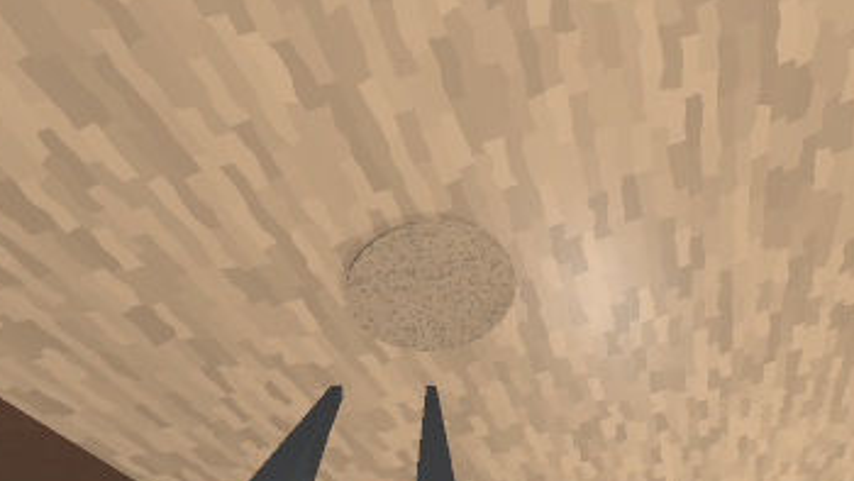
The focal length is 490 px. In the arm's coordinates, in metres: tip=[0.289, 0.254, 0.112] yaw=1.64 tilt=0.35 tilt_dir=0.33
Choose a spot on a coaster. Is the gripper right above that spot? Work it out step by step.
Coaster: at (430, 284)
Spot straight below the gripper: (392, 187)
Error right in the picture ≈ 0.017 m
Error up in the picture ≈ -0.059 m
Picture right, in the arm's axes = (cos(yaw), sin(yaw)) = (cos(1.64), sin(1.64)) = (-0.069, 0.998)
Picture up, in the arm's axes = (-sin(yaw), cos(yaw)) = (-0.998, -0.069)
Move = error right · picture right + error up · picture up = 0.017 · (-0.069, 0.998) + (-0.059) · (-0.998, -0.069) = (0.058, 0.021) m
New position = tip + move = (0.289, 0.254) + (0.058, 0.021) = (0.347, 0.275) m
Distance to move = √(0.058² + 0.021²) = 0.062 m
Lined up (within 0.02 m)? 0.062 ≥ 0.02, so no
